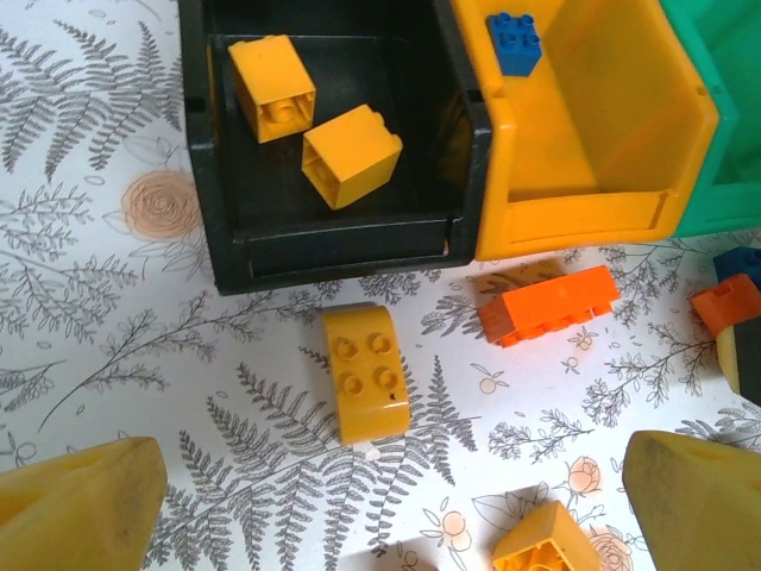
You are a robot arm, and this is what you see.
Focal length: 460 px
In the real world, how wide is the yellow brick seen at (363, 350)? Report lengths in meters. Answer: 0.031
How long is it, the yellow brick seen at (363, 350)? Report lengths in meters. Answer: 0.059
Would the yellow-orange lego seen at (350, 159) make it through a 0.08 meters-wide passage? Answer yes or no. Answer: yes
